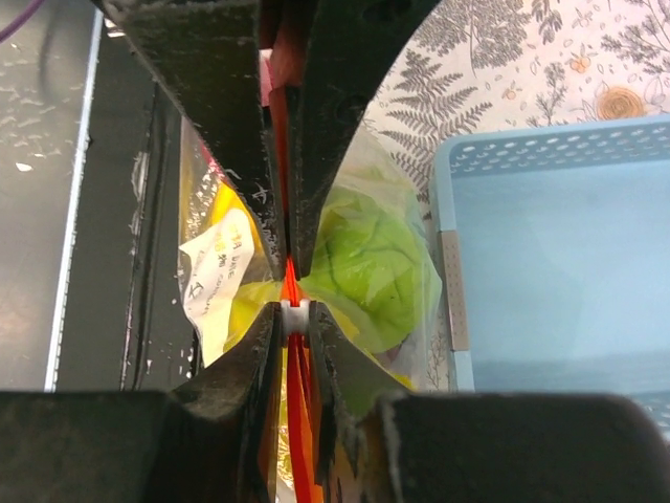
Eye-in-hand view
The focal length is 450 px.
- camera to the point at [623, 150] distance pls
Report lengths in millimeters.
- about 373 millimeters
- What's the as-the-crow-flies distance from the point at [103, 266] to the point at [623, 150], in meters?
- about 0.44 meters
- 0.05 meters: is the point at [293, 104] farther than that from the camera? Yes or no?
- yes
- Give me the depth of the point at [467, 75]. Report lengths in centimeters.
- about 42 centimeters
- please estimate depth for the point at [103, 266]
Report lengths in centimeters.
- about 39 centimeters
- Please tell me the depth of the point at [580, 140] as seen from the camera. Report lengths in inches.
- about 14 inches
